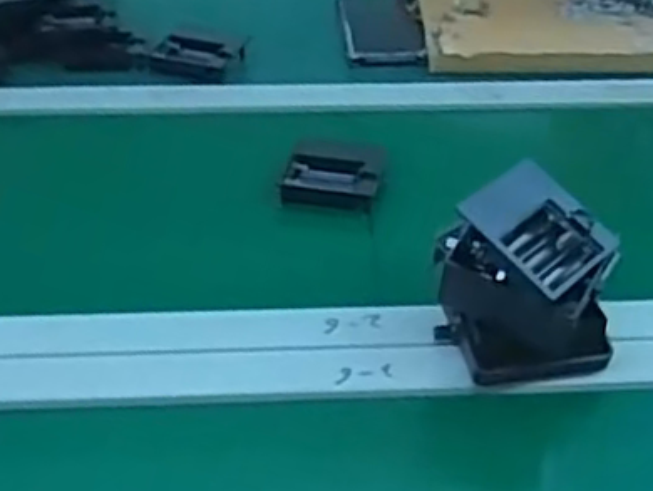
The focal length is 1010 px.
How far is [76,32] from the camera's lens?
103.6 cm

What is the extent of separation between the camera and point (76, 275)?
1197 mm

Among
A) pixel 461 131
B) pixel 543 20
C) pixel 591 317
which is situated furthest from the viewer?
pixel 461 131

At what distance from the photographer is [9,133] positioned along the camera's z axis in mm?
1098

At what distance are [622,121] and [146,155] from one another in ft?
1.956

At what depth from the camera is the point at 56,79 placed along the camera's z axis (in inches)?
38.32

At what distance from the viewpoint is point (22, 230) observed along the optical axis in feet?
3.782

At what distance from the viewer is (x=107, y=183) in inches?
46.25

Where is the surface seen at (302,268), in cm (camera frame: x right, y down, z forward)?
(-3.0, 2.9, 126.4)

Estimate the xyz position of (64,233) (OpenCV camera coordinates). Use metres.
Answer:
(-0.302, -0.013, 1.176)

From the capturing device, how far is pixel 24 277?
117.0cm

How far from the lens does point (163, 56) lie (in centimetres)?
101.9

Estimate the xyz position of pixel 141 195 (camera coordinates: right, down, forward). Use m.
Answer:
(-0.218, -0.059, 1.197)

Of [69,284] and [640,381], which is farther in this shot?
[69,284]

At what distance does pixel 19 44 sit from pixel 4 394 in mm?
482

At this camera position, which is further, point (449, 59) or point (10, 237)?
point (10, 237)

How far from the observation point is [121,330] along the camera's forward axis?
673mm

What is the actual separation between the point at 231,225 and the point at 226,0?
0.272 meters

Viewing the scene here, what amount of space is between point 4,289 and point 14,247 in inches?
2.06

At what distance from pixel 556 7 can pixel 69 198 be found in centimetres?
60.0

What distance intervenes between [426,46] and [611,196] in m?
0.443

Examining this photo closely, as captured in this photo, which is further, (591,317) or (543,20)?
(543,20)

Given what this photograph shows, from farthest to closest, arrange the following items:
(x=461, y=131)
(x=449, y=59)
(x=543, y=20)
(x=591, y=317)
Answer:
(x=461, y=131) > (x=543, y=20) > (x=449, y=59) > (x=591, y=317)
